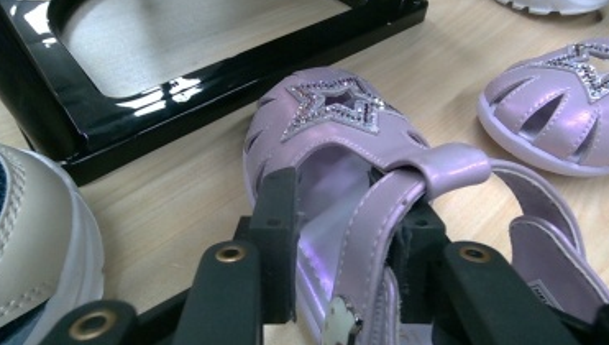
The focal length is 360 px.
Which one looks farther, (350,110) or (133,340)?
(350,110)

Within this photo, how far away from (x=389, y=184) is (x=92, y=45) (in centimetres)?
22.6

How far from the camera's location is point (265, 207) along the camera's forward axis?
0.08 m

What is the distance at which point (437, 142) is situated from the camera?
19.0cm

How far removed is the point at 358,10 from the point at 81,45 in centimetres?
18.3

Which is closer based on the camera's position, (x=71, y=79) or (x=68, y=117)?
(x=68, y=117)

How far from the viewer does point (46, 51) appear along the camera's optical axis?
0.640 ft

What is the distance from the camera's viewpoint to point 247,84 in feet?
0.63

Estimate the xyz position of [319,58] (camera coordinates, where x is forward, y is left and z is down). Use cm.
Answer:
(21.8, -0.9, -6.9)

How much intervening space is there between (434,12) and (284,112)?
0.21m

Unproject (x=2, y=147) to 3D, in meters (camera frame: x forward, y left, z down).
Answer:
(0.109, 0.095, -0.008)

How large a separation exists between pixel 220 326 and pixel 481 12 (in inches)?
12.53

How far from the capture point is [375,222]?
7.6 cm

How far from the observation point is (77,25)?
23.6 centimetres

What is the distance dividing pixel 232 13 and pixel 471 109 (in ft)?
0.58

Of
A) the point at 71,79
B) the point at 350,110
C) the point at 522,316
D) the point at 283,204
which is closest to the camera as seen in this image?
the point at 522,316

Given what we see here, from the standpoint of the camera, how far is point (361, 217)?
0.08 metres

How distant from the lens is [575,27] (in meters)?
0.28

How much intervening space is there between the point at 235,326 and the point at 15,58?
123 mm

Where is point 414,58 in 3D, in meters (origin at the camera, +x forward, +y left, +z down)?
(0.238, -0.073, -0.076)

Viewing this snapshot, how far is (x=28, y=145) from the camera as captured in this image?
15.7cm

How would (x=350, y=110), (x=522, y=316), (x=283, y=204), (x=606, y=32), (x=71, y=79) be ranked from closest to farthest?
(x=522, y=316) → (x=283, y=204) → (x=350, y=110) → (x=71, y=79) → (x=606, y=32)

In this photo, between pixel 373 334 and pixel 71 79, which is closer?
pixel 373 334
